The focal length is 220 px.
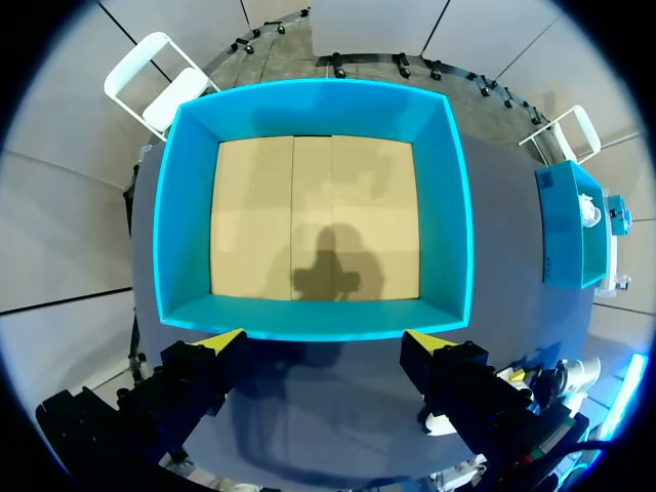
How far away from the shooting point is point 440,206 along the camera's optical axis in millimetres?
267

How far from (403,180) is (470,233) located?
171 mm

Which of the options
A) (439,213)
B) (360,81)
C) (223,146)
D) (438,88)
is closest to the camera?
(360,81)

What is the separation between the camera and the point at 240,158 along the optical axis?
336 mm

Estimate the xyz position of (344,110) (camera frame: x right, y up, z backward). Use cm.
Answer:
(2.7, 20.2, -26.3)

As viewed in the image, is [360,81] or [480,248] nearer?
[360,81]

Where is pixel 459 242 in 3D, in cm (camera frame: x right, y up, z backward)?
(15.8, 1.0, -22.2)

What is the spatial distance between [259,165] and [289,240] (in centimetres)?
14.0

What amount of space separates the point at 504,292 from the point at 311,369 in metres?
0.43

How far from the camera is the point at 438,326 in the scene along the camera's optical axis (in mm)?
204

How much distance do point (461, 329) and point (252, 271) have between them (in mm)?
405

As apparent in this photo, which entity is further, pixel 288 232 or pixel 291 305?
pixel 288 232

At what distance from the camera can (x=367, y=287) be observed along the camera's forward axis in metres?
0.34

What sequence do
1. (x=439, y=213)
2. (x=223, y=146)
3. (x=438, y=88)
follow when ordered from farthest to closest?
(x=438, y=88) → (x=223, y=146) → (x=439, y=213)

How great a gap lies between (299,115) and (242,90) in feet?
0.32

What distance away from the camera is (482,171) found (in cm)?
34.7

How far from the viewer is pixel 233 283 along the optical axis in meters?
0.34

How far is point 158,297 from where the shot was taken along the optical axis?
0.20 metres

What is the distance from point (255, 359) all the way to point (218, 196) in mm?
296

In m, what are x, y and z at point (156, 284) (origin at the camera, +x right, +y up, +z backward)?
(-0.204, -0.040, -0.201)

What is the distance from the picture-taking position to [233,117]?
0.862 ft

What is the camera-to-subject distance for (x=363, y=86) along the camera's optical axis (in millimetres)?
208

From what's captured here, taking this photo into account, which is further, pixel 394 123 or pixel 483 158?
pixel 483 158
